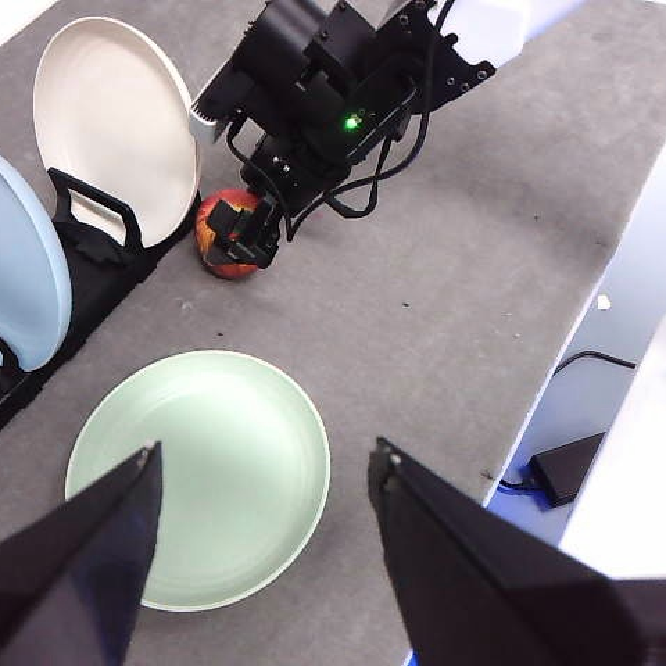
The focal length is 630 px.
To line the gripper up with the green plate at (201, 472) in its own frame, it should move 5.1 cm to the left and 20.4 cm down.
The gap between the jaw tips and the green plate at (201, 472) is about 37.5 cm.
